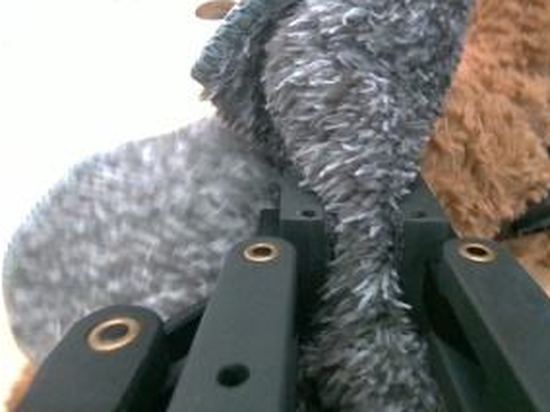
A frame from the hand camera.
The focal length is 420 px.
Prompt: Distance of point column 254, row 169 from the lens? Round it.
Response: 11 centimeters.

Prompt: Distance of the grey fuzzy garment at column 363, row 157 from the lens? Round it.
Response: 9 centimeters.

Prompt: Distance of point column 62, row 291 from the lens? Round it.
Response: 11 centimeters.

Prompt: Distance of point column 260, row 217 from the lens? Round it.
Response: 10 centimeters.

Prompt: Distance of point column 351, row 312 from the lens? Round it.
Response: 8 centimeters.

